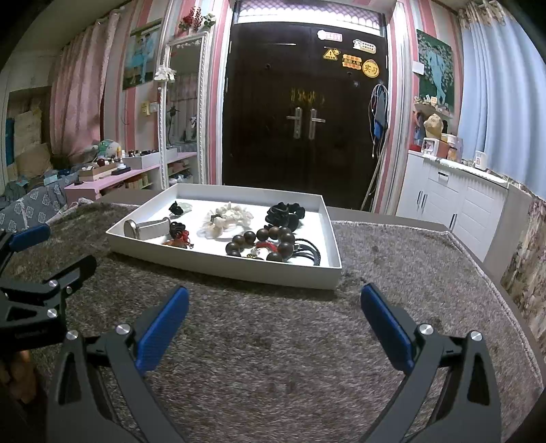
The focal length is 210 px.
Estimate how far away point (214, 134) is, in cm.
156.9
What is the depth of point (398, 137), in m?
1.318
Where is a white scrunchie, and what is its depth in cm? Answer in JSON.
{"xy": [232, 217], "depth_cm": 31.0}
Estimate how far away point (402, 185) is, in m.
1.395
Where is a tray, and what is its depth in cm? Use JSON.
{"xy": [207, 257], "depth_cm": 22.4}
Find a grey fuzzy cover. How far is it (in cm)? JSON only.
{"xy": [260, 362], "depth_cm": 14.5}
